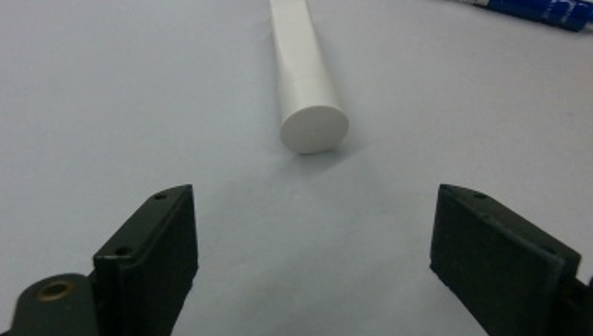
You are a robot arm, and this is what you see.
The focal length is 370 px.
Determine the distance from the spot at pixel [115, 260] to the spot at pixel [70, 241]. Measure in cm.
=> About 10 cm.
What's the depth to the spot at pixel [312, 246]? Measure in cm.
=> About 13 cm.
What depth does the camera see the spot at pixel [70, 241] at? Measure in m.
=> About 0.14 m.
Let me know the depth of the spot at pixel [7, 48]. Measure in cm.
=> About 23 cm.
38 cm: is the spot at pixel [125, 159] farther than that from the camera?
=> No.
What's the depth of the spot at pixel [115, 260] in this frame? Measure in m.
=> About 0.06 m.
